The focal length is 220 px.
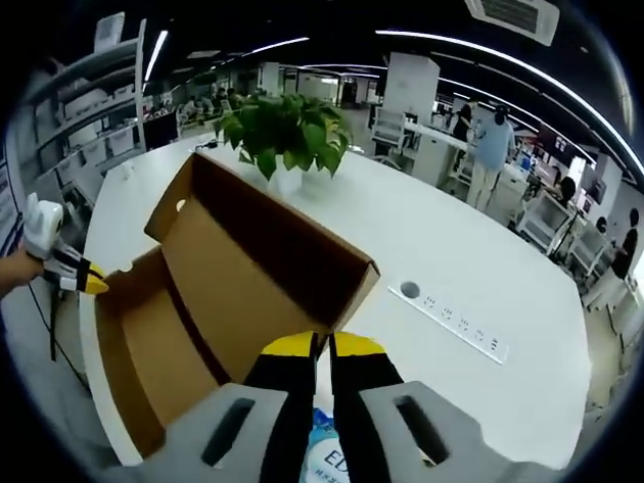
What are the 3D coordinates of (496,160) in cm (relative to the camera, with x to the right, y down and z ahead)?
(188.5, -86.6, 164.0)

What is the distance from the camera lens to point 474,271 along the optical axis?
1.395 ft

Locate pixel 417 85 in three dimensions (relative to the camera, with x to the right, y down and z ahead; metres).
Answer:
(2.294, -3.753, 3.792)

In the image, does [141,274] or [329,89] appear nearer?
[141,274]

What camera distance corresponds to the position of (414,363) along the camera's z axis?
0.867 feet

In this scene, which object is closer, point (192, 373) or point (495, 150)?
point (192, 373)

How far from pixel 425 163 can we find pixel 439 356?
9.648ft

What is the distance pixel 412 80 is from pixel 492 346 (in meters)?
5.699

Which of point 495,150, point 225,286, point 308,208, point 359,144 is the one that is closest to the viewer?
point 225,286

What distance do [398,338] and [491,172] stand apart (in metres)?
2.490

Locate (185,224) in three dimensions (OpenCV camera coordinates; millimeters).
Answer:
(-193, -24, 261)

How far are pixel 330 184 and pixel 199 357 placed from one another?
0.609 metres

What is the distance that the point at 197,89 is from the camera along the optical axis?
14.076 feet

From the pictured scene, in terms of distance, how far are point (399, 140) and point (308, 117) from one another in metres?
2.767

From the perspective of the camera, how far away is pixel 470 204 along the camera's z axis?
82.55 inches

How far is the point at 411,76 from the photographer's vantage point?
3720mm

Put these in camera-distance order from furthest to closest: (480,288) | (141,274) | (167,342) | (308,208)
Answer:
(308,208)
(480,288)
(141,274)
(167,342)

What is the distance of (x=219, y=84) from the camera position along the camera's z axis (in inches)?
177.98

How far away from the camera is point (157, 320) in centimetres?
26.3

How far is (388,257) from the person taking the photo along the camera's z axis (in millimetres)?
442

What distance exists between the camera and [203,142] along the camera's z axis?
1.107m

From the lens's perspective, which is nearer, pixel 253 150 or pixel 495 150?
pixel 253 150

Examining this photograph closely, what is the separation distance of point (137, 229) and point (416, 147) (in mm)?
3489
